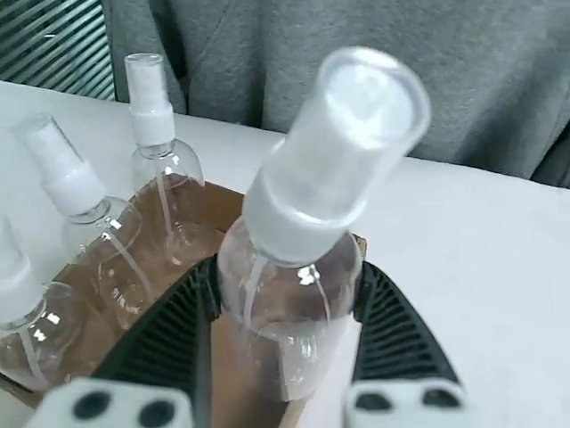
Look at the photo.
1. Give the 3D distance separating point (463, 53) and point (311, 50). Measure in mm.
118
2. Give me the depth of point (147, 358). Measure in mm.
86
3. Tell which is farther away: point (463, 53) or point (93, 402).
point (463, 53)
4. Can you tell how far point (528, 344) is from the camera? Measure in mm.
266
5. How much distance separates the camera from point (168, 177)? Measure in mm.
246
6. How far back from the lens is point (311, 50)? Measure in mm.
331
